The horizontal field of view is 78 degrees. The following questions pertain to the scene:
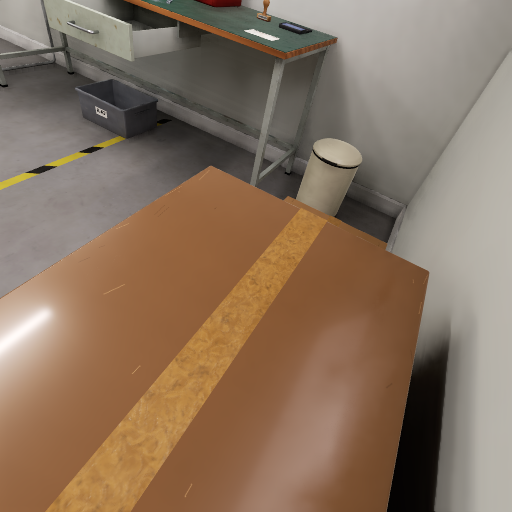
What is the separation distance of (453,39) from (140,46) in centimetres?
128.9

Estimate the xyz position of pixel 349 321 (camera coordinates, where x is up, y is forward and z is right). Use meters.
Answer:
(-0.078, 0.373, 0.112)

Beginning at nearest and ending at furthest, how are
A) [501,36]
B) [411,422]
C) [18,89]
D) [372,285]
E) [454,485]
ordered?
[454,485] < [372,285] < [411,422] < [501,36] < [18,89]

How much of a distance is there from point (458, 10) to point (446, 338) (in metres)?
1.469

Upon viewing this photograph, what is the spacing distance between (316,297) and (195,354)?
16.4 cm

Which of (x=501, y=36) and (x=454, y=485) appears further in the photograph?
(x=501, y=36)

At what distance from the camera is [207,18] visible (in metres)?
1.251

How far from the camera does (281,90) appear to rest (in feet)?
5.910

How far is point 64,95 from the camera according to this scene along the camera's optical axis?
2.178m

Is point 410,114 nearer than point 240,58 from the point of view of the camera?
Yes

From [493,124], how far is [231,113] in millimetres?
1515

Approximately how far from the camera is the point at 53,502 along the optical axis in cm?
21.6

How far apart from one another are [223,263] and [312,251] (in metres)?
0.132

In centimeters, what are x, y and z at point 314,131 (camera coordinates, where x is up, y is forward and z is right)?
(73.3, 184.3, 34.4)

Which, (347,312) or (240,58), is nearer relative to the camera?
(347,312)

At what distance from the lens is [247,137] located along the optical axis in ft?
6.784

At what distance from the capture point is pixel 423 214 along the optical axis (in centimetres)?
122.1

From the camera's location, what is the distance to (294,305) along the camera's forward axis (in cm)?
37.4

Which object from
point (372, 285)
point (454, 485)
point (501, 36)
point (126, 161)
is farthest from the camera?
point (126, 161)

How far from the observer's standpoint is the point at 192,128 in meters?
2.197

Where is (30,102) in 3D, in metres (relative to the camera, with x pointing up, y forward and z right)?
(0.993, 2.023, -1.458)

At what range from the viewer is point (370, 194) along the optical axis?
1.879m

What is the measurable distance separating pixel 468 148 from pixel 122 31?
1261 millimetres
